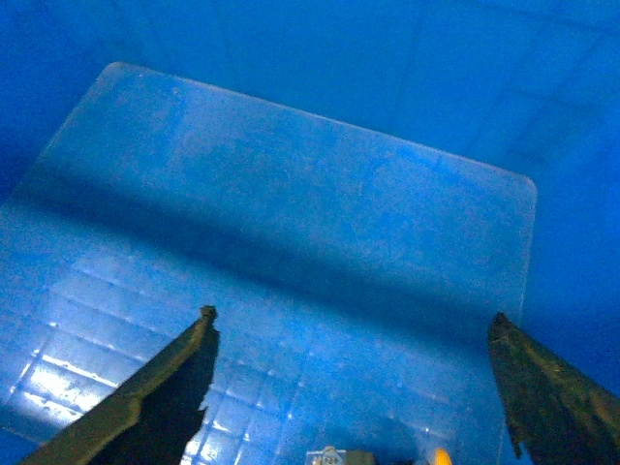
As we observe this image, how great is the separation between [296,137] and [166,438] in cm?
27.9

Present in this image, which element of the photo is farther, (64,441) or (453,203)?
(453,203)

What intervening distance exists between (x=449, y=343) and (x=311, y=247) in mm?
119

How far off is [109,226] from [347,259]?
0.602 feet

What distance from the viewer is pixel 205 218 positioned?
11.89 inches

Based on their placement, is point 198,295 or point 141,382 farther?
point 198,295

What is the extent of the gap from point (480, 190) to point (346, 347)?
0.529ft

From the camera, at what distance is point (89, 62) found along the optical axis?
0.33 m

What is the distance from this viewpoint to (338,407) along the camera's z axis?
0.25 metres

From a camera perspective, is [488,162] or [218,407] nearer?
[218,407]

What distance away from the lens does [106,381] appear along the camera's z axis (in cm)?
25.7

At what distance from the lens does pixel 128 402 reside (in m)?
0.07

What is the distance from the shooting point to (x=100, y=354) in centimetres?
26.4

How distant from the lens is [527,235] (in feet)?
0.96

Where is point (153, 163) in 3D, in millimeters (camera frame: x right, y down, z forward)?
(-132, -66, 319)

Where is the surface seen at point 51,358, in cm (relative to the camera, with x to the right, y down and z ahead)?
(-17.6, 7.8, 26.2)

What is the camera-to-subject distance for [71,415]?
0.816 feet
